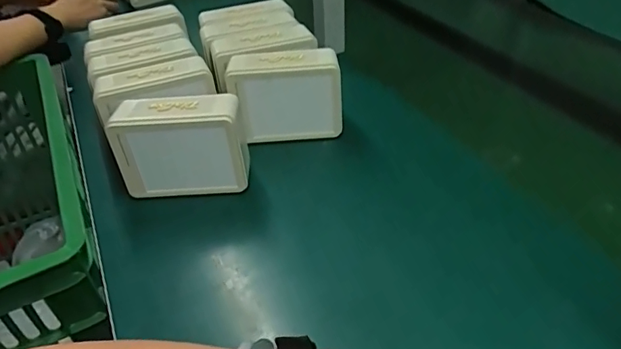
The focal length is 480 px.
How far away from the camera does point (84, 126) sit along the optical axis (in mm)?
869

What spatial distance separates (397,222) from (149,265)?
0.330 meters

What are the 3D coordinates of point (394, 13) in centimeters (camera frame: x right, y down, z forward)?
(14.2, -27.4, 82.0)

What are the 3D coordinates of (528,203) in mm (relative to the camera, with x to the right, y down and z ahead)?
(307, 41, 680)

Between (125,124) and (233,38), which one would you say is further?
(233,38)

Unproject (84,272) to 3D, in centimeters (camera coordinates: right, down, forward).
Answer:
(-20.3, 8.9, 43.5)

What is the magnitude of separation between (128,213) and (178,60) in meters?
0.198

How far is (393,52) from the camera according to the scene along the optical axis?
0.855m

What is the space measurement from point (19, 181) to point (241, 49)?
1.656ft

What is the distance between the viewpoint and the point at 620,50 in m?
0.871

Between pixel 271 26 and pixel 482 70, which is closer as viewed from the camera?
pixel 271 26

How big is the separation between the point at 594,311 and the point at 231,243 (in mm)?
563

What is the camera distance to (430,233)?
2.119 ft

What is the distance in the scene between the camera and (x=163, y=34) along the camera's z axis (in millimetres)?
657

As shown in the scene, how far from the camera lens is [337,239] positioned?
60.3 cm

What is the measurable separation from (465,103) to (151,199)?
65.9 cm

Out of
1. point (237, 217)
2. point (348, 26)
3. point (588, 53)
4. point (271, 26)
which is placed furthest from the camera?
point (588, 53)

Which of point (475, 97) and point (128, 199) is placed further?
point (475, 97)

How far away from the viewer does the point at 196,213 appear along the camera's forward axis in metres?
0.582

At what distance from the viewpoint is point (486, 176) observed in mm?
656

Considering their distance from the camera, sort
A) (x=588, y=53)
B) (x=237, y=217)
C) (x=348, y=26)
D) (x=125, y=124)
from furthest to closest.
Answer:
(x=588, y=53) → (x=348, y=26) → (x=237, y=217) → (x=125, y=124)

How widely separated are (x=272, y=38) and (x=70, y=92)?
1.275 ft

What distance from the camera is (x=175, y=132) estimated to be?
51.4 centimetres
